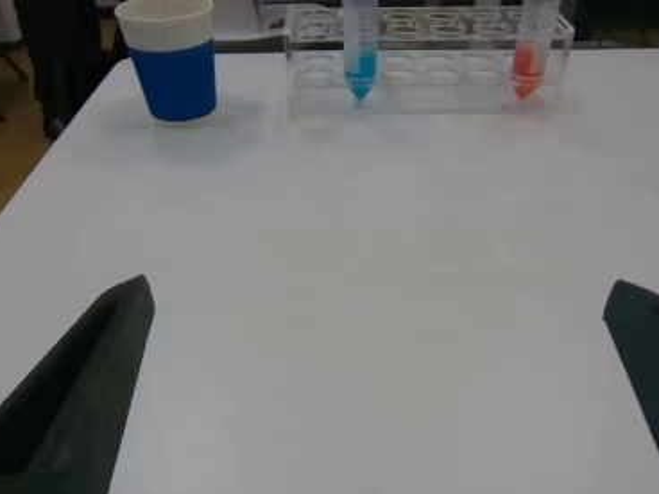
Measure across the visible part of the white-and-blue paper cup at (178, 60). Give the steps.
True size ≈ 6.4 cm
Edge pixels: (133, 62), (213, 59)
Size in the image = sqrt((213 - 133)^2 + (62 - 59)^2) = 80 px
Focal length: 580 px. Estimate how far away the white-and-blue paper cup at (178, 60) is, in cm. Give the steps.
Depth = focal length * true size / size in the image = 580 * 6.4 / 80 = 46.4 cm
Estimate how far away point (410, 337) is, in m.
0.315
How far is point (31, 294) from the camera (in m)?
0.346
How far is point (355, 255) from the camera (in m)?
0.369
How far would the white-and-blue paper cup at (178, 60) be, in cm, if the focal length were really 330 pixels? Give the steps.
Depth = focal length * true size / size in the image = 330 * 6.4 / 80 = 26.4 cm
